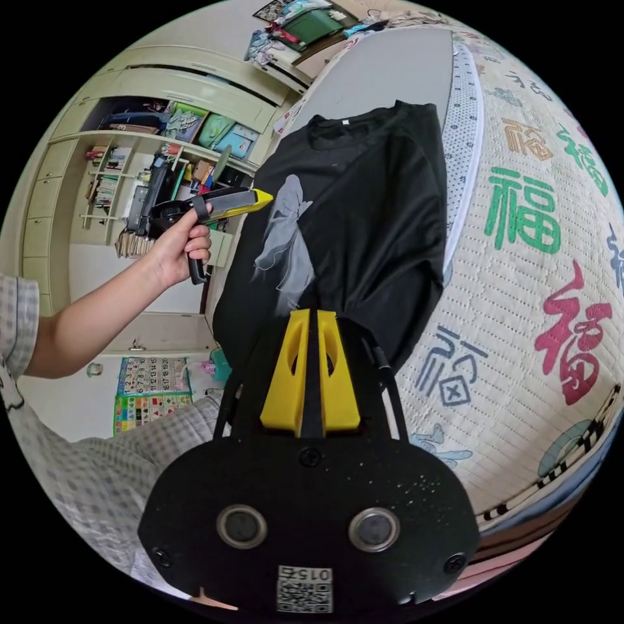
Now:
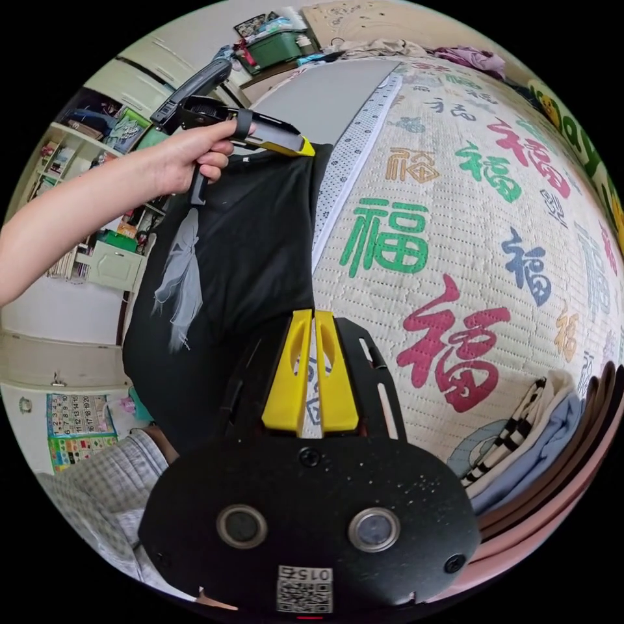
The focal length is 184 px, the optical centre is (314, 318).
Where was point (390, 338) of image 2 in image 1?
[531, 320]
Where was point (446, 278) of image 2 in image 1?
[574, 264]
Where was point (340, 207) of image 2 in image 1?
[475, 173]
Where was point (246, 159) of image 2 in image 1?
[345, 122]
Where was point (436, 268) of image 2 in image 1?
[568, 252]
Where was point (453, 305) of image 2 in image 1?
[579, 294]
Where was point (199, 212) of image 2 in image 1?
[299, 178]
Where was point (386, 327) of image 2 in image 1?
[529, 307]
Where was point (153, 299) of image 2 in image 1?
[252, 267]
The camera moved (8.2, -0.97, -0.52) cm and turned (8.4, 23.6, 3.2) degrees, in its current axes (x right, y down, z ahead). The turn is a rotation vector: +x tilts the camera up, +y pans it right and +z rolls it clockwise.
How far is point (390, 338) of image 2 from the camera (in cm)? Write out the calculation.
In image 1: (531, 320)
Lens distortion: too large to triangulate
Estimated depth ≈ 19.4 cm
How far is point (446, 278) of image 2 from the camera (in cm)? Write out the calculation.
In image 1: (574, 264)
Lens distortion: too large to triangulate
Estimated depth ≈ 17.4 cm
